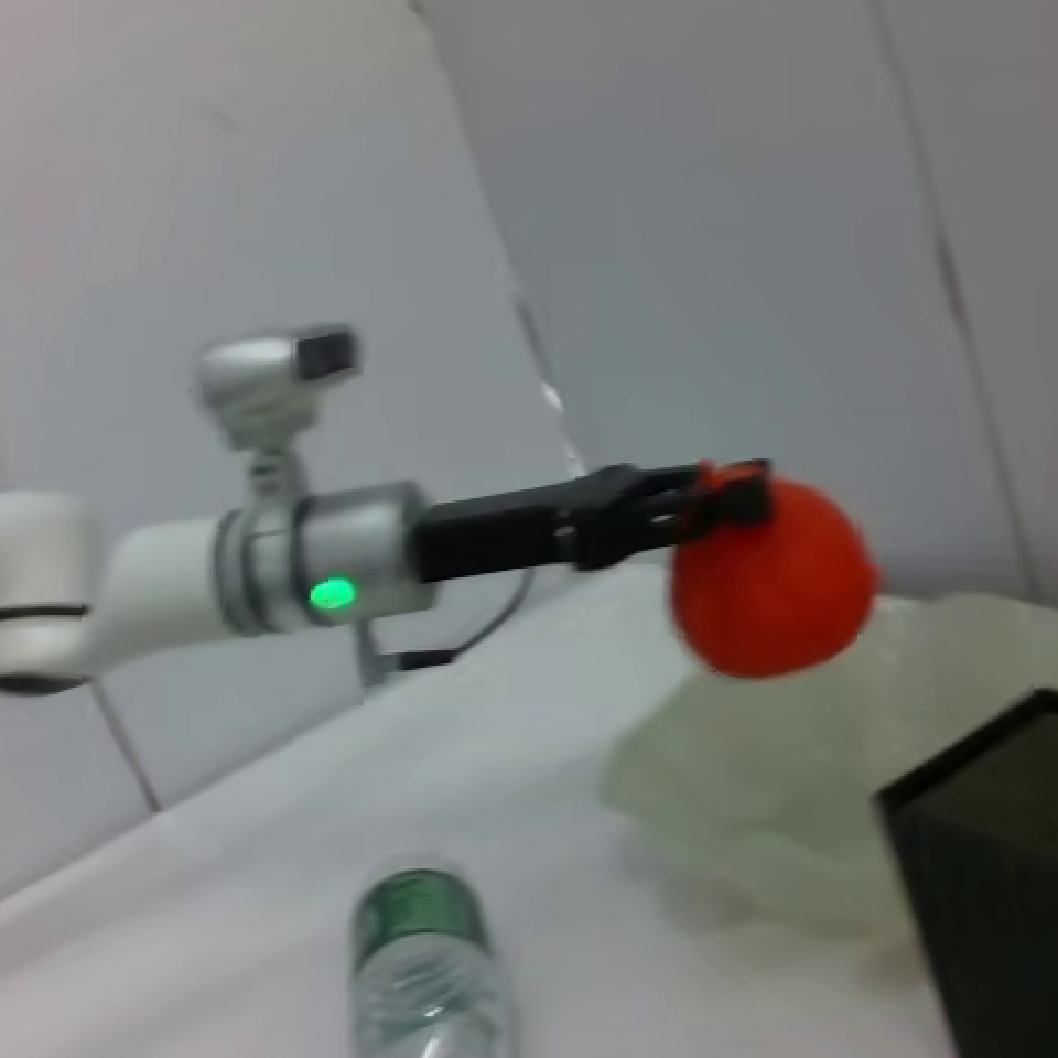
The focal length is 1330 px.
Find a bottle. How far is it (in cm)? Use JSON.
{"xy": [430, 995], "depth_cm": 51.1}
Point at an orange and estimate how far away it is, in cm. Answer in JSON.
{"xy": [774, 583], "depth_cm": 50.3}
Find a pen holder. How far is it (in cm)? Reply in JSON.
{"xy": [1056, 862], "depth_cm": 33.4}
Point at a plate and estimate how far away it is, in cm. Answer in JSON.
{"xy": [836, 752], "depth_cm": 63.5}
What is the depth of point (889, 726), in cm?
63.5
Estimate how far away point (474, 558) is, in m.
0.538
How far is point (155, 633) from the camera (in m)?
0.572
